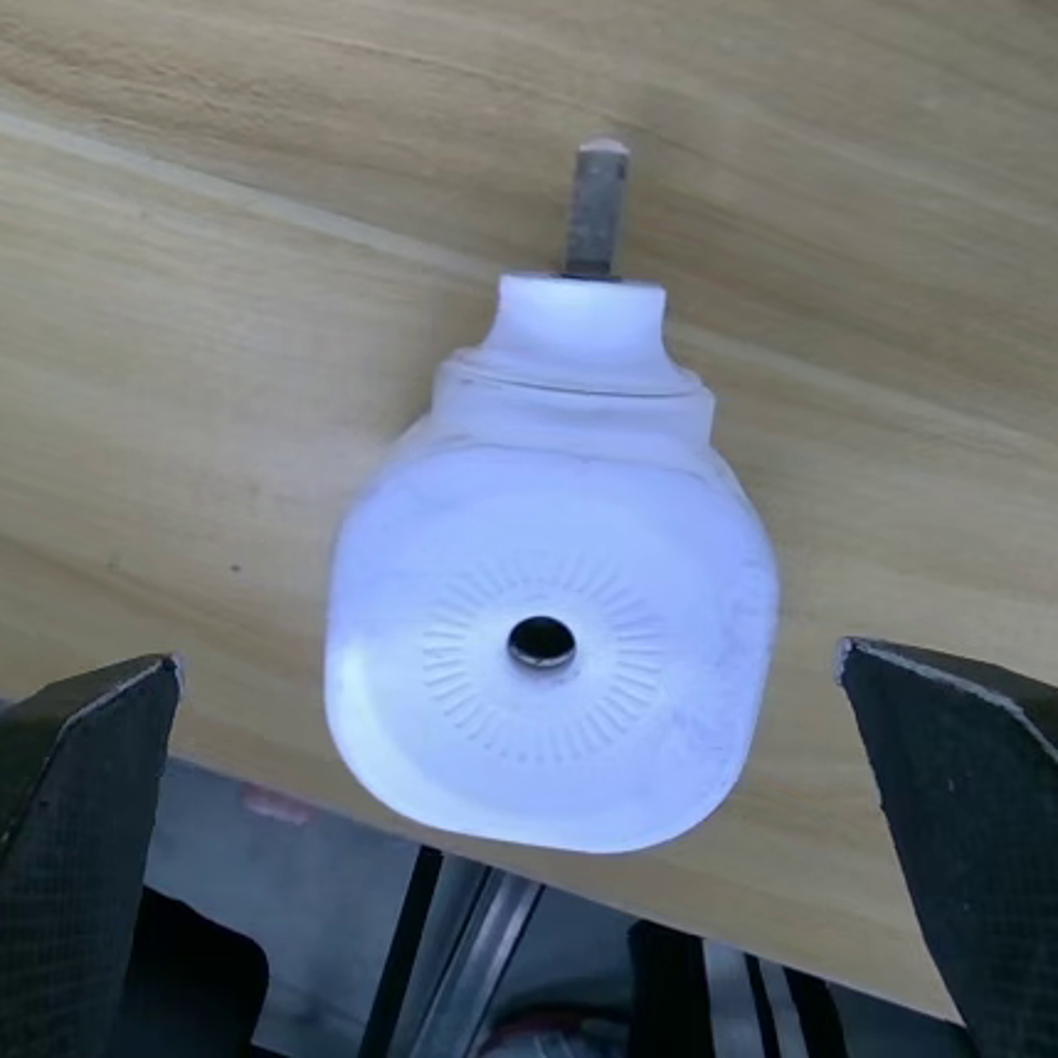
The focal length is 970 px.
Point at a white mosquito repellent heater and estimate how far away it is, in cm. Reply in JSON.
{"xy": [546, 635], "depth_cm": 11.6}
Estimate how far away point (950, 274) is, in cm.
13.4
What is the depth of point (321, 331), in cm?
15.3
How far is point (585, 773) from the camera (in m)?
0.117
